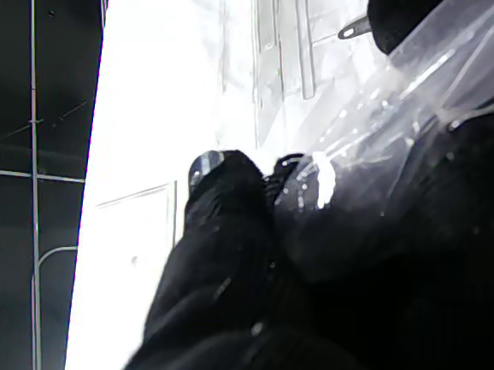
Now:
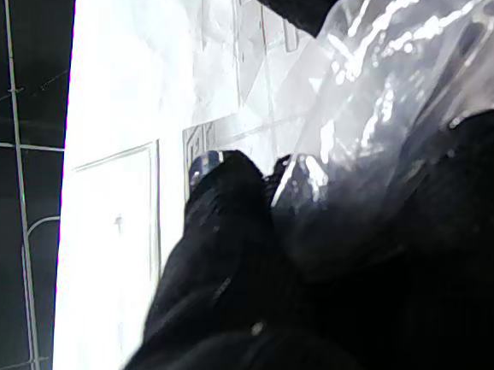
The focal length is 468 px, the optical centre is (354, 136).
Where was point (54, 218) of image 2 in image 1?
[69, 248]
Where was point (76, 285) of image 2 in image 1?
[90, 323]
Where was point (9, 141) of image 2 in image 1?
[28, 171]
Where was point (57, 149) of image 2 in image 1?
[77, 180]
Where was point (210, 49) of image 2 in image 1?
[230, 94]
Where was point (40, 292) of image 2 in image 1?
[50, 324]
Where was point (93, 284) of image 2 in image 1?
[107, 322]
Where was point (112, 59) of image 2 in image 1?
[135, 100]
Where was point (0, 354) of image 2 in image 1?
out of view
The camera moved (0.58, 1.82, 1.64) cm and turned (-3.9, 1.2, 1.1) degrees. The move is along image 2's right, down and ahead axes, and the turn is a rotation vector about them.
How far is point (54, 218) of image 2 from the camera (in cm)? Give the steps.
Match in image 1: (69, 248)
Lens distortion: small
Without the rotation = (69, 248) rotated by (3.9, -1.2, -1.1) degrees = (62, 222)
Parallax in x = 62 − 54 = 8 px, too small to triangulate
Depth ≈ 185.9 cm
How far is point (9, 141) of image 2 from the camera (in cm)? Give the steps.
Match in image 1: (28, 171)
Lens distortion: small
Without the rotation = (28, 171) rotated by (3.9, -1.2, -1.1) degrees = (15, 146)
Parallax in x = 15 − 9 = 6 px, too small to triangulate
Depth ≈ 180.4 cm
